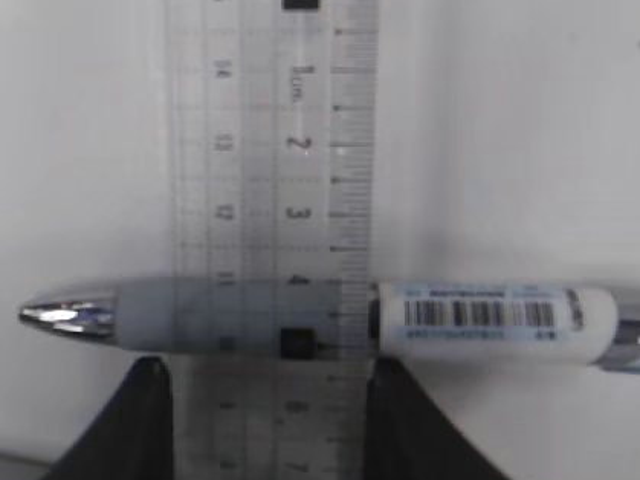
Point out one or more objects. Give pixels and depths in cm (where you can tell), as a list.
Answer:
- clear ruler (269, 159)
- white pen (498, 318): 11.2 cm

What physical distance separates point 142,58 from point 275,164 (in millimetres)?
25

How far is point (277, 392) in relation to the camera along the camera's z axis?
116mm

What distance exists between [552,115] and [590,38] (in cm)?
1.2

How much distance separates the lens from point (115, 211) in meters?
0.115

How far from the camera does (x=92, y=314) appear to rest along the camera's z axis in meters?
0.115

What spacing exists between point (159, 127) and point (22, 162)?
22 millimetres

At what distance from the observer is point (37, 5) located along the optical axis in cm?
10.7

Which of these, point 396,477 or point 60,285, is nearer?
point 396,477

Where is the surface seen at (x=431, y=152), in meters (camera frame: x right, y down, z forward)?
(0.017, -0.013, 0.114)

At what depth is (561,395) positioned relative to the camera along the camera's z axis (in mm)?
125

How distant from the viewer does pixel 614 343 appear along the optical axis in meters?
0.112

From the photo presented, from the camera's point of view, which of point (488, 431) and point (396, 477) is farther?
point (488, 431)

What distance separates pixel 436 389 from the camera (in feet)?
0.407

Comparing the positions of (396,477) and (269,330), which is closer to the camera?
(396,477)

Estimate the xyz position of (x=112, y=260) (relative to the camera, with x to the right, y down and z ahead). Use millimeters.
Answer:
(-33, 3, 117)

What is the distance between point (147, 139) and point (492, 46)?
53 millimetres

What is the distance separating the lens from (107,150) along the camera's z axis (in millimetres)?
112
